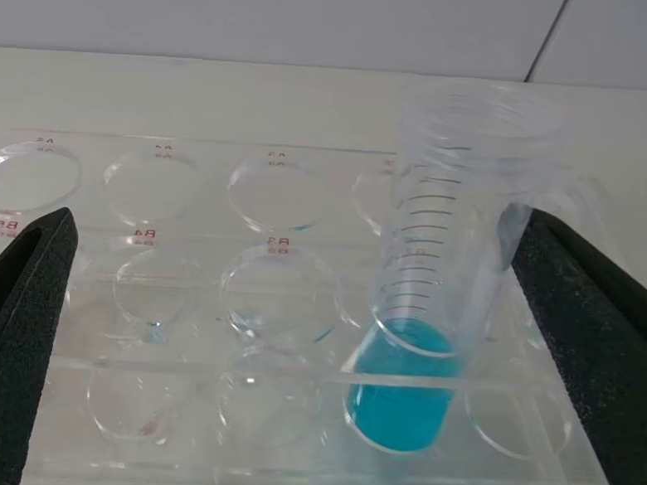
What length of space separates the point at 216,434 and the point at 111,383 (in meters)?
0.04

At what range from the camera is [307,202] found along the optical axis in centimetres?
26.5

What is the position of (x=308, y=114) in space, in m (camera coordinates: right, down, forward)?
(-0.010, -0.074, 0.313)

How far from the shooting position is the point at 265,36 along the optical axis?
0.33m

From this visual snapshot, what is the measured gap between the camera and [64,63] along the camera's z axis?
1.028 ft

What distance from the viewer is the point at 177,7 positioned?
0.31 meters

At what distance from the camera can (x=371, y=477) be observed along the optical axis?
19.0cm

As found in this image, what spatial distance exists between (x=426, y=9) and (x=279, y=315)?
21.3cm

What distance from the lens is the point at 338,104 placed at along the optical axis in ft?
1.06

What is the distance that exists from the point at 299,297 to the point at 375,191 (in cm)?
8.0

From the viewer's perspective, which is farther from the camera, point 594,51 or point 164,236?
point 594,51

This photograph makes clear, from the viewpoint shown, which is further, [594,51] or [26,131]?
[594,51]

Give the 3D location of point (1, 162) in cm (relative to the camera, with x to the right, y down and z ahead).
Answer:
(-16.7, -4.2, 25.7)

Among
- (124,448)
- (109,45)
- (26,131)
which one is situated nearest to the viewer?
(124,448)

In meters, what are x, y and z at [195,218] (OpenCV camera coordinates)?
(-0.061, -0.011, 0.247)

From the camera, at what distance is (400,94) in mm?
340

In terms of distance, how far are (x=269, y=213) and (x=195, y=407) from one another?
102 mm

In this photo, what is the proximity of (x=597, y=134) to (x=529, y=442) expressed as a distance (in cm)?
21.1

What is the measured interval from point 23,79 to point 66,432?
225 millimetres

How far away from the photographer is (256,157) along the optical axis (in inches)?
11.10

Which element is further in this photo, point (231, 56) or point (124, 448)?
point (231, 56)

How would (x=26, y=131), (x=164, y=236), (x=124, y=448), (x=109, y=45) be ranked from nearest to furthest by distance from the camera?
1. (x=124, y=448)
2. (x=164, y=236)
3. (x=26, y=131)
4. (x=109, y=45)

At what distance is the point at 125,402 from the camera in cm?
18.4
